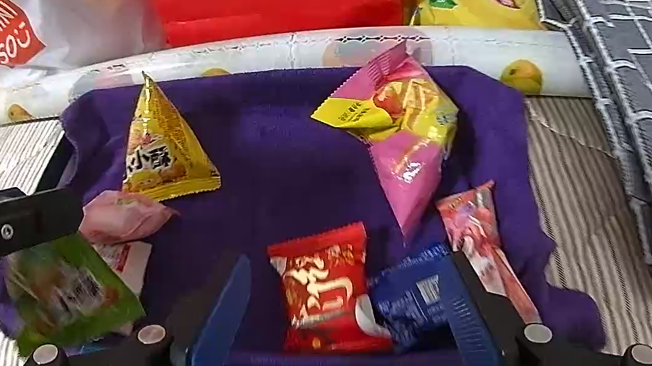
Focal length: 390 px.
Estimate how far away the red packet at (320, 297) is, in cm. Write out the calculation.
Actual span ≈ 4.2 cm
Endpoints: (284, 306), (367, 287)
Apparent span = √((367 - 284)² + (306 - 287)²) = 85 px
Distance = focal length · actual span / apparent span = 390 · 4.2 / 85 = 19.3 cm
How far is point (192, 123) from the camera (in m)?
0.289
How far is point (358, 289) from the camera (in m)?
0.181
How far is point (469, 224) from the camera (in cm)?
18.9
